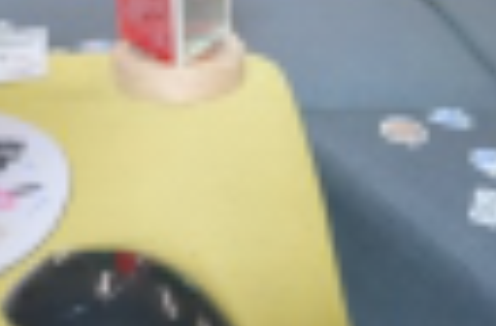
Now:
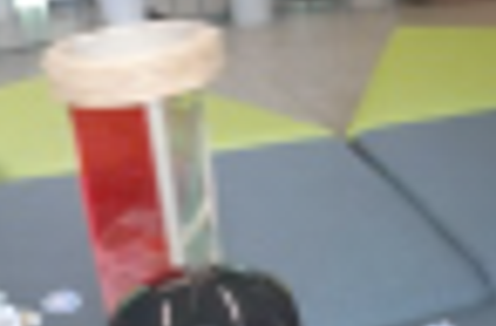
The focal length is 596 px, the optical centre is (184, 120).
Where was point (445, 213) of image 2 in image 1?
[487, 46]
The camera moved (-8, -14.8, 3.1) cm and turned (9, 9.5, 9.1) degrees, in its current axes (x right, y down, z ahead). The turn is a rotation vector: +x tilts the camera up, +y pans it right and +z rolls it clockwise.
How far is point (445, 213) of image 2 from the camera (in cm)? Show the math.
Same point in image 1: (487, 46)
Lens distortion: too large to triangulate
Depth by eye ≈ 69.1 cm
